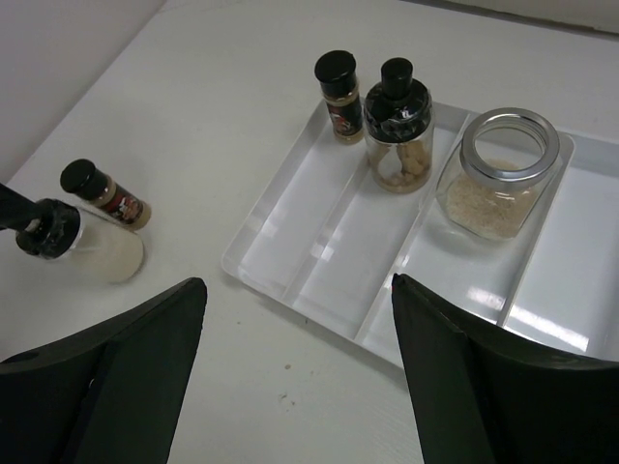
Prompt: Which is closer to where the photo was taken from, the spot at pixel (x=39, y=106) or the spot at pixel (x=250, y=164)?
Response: the spot at pixel (x=250, y=164)

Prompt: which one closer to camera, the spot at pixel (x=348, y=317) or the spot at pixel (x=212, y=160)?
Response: the spot at pixel (x=348, y=317)

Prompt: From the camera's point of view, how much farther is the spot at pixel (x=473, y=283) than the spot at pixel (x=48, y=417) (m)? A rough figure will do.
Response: 0.29m

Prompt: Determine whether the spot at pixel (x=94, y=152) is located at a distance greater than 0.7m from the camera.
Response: no

